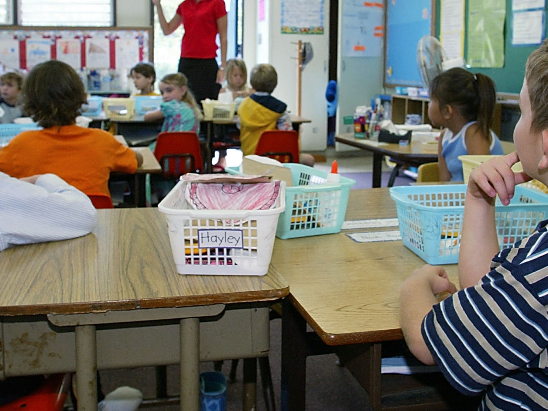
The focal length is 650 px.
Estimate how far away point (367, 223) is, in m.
1.714
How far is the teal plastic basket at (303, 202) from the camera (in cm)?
154.9
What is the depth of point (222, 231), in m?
1.180
